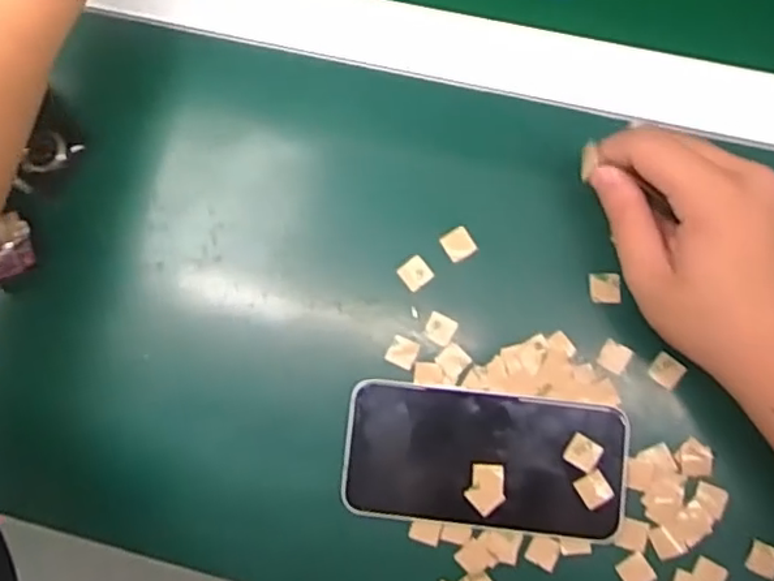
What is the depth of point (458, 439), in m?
0.389
